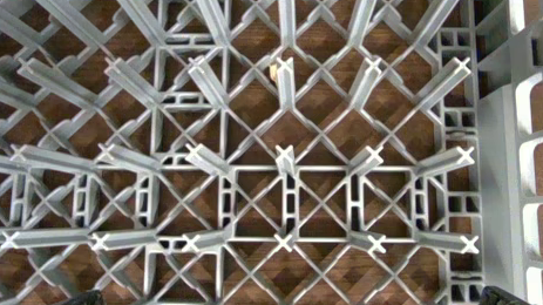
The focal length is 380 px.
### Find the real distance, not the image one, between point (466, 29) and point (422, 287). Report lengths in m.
0.211 m.

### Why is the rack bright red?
The rack isn't red; it is light grey.

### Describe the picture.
A light grey plastic rack with rows of upright prongs and a criss-cross lattice base is seen from above, over a brown wood-patterned surface.

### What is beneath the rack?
A brown wood-patterned floor.

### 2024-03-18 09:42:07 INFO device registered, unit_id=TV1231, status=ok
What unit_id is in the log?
TV1231

